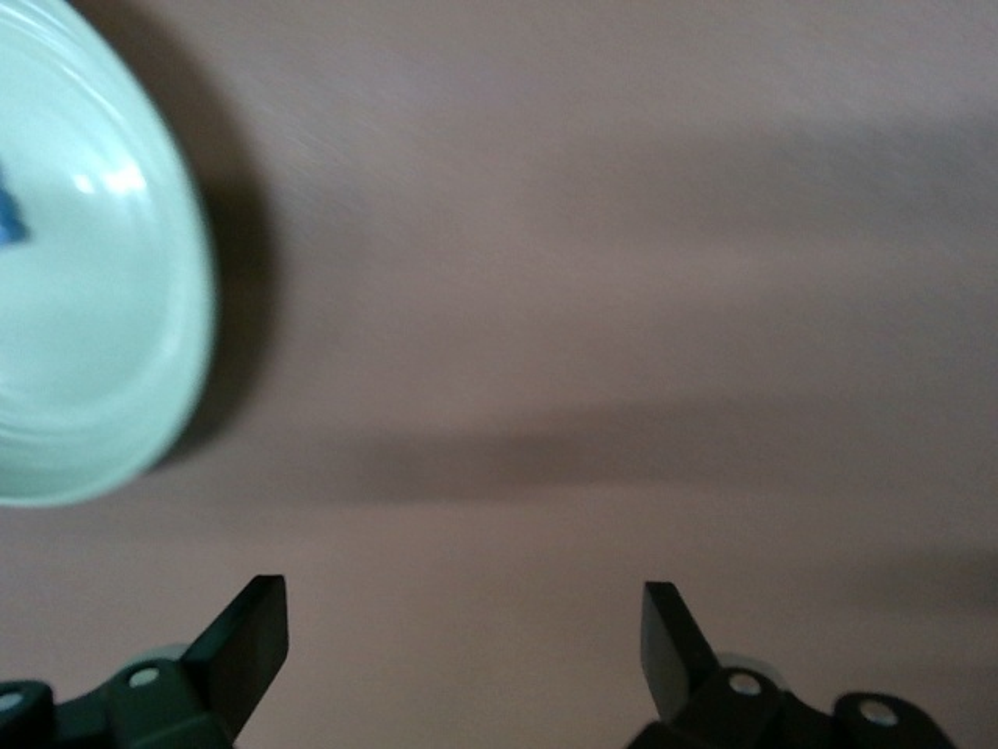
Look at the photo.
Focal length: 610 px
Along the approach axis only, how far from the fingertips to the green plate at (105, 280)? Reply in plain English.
Roughly 6.9 cm.

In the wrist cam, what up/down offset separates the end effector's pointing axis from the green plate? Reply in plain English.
Offset is 9.4 cm up.

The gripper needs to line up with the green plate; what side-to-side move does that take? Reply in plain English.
It comes to 13.9 cm left.

